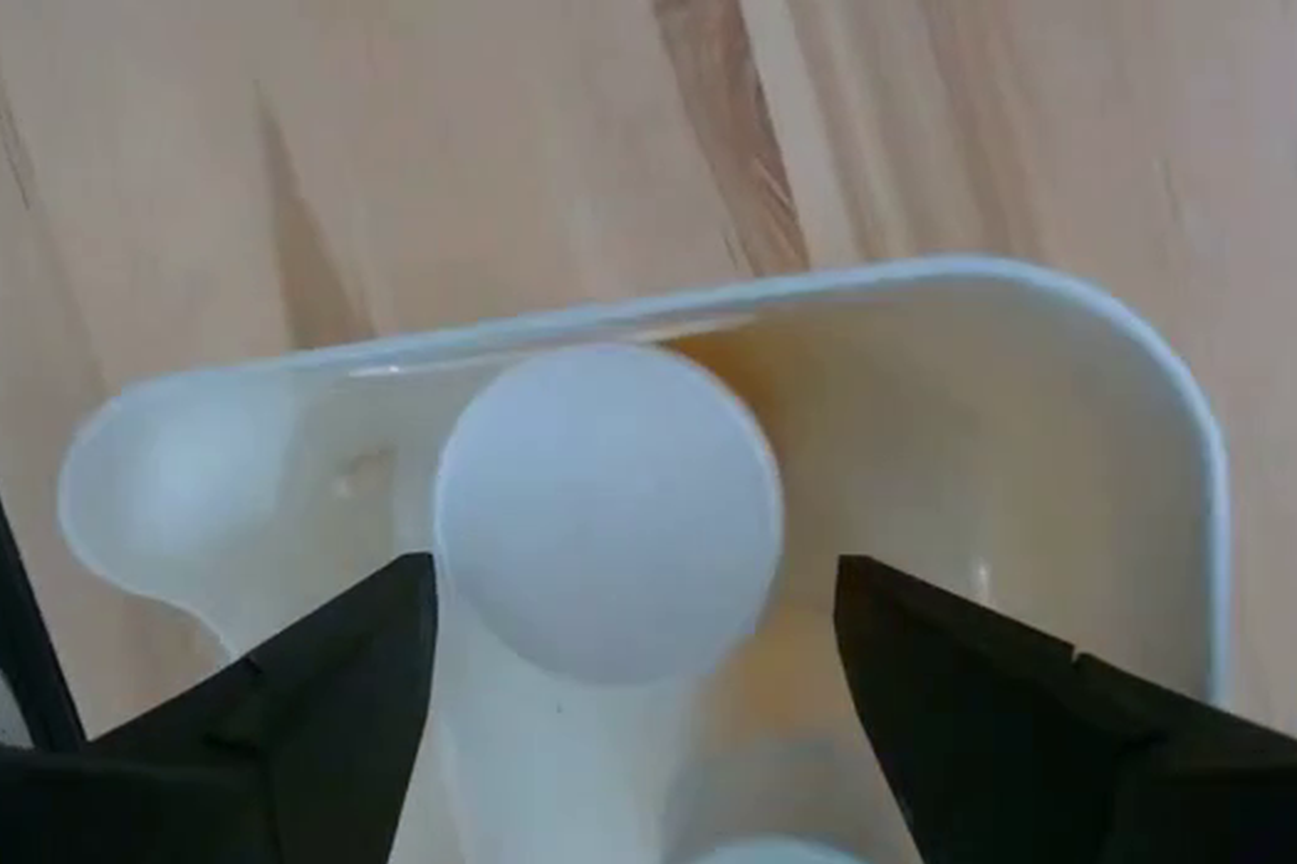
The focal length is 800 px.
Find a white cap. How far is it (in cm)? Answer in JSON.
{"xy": [610, 486], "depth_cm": 9.8}
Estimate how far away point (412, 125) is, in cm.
17.2
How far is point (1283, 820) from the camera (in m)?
0.047
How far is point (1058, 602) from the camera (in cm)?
14.9
